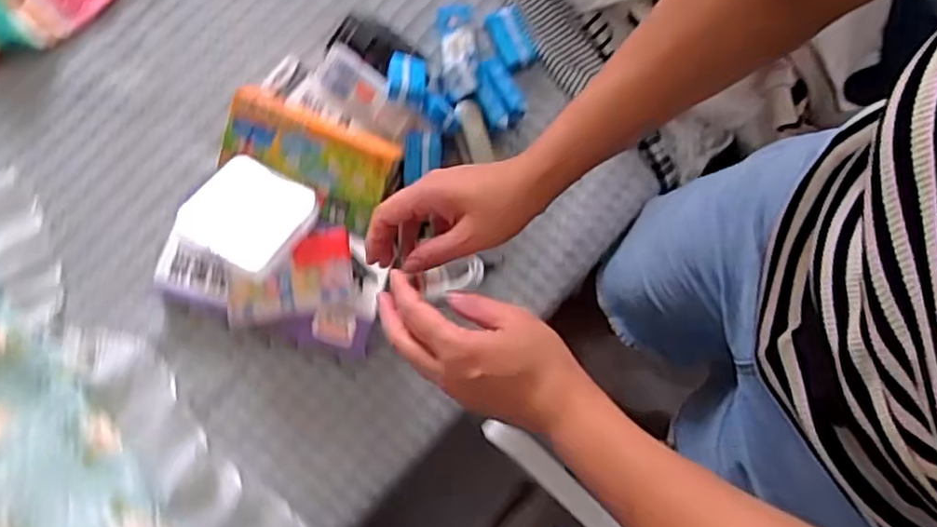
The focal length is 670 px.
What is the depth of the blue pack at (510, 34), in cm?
84.1
